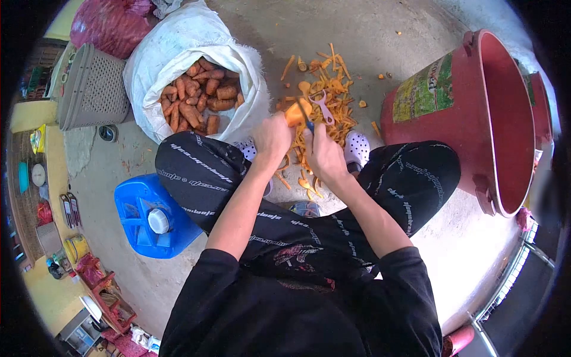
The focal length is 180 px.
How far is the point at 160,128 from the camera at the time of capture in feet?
1.752

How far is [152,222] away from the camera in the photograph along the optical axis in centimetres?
39.9

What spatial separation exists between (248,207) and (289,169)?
0.410 metres

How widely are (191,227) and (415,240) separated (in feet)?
3.274

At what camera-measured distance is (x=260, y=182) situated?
329 millimetres

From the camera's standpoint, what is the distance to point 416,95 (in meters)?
0.354

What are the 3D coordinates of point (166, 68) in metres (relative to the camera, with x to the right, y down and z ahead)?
(-0.390, -0.360, 0.414)

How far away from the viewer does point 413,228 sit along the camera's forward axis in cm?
29.5

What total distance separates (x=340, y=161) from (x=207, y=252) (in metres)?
0.287

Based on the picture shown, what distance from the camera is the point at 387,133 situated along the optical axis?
1.879 ft

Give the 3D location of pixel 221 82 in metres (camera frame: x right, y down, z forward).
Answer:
(-0.260, -0.381, 0.619)

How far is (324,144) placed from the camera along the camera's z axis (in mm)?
328

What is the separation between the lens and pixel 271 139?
0.345 metres

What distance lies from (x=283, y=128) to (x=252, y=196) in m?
0.144

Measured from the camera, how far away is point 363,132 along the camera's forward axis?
65.5 cm

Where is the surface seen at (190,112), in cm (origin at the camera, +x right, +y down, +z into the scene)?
(-37.4, -25.8, 60.8)
